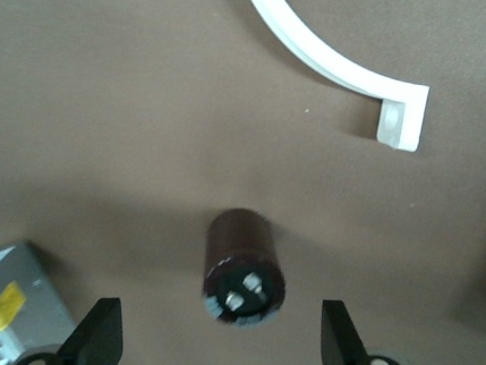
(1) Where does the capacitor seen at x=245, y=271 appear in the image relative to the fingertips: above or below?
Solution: above
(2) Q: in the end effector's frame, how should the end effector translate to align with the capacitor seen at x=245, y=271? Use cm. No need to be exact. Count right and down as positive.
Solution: [1, -3]
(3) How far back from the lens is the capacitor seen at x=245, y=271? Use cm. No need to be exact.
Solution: 15
